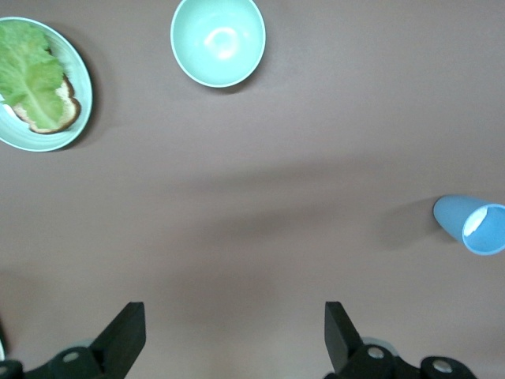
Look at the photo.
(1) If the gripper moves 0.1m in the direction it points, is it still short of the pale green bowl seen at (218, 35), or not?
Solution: Yes
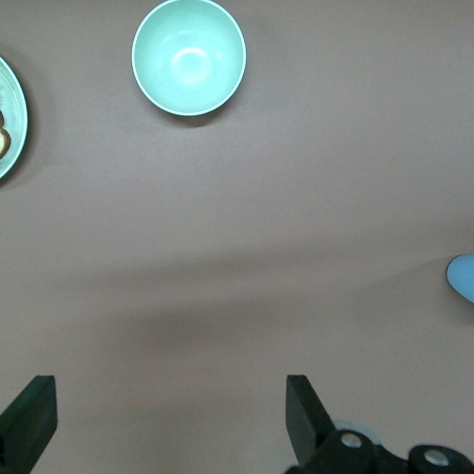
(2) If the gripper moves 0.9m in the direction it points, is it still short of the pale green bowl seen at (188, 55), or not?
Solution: No
